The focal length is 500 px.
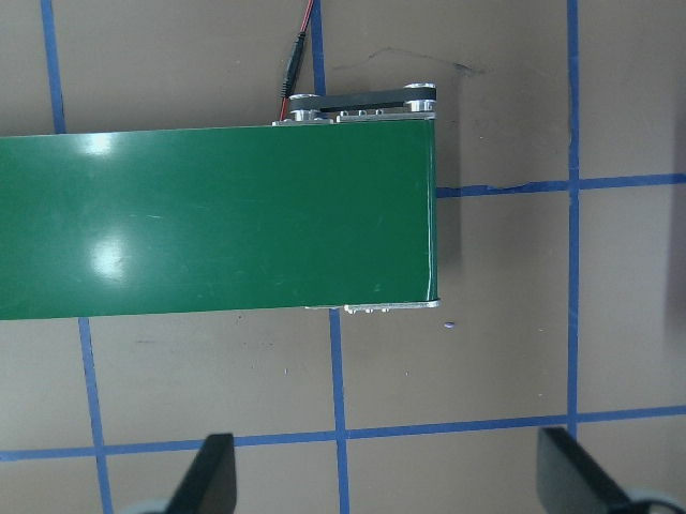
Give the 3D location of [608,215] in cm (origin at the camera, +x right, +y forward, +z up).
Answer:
(25.7, 48.7, 4.0)

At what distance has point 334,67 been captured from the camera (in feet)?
1.504

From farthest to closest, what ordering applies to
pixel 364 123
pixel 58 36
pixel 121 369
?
pixel 121 369 → pixel 58 36 → pixel 364 123

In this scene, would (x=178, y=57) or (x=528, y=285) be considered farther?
(x=528, y=285)

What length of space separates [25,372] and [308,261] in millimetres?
320

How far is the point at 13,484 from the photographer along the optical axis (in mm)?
510

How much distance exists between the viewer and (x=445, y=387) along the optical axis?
0.509 metres

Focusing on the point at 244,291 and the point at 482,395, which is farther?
the point at 482,395

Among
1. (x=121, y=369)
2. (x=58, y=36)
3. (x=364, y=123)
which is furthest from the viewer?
(x=121, y=369)

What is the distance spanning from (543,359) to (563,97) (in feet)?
0.849

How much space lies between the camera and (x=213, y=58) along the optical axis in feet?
1.488

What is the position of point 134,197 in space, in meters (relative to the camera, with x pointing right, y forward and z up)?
(-0.172, 0.402, 0.048)

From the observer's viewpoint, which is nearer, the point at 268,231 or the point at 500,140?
the point at 268,231

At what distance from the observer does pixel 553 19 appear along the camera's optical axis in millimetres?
458

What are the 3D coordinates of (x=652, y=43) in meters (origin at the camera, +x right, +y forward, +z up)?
(0.287, 0.464, 0.201)

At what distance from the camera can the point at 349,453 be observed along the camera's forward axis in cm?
51.7

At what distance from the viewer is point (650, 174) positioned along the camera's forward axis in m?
0.482

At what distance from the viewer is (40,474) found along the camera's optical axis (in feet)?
1.672

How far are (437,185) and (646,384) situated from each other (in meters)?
0.306

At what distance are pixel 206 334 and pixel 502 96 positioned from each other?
36.7 cm

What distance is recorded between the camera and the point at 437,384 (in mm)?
508

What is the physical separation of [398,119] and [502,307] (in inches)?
8.71

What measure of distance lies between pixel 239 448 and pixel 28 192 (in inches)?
12.24
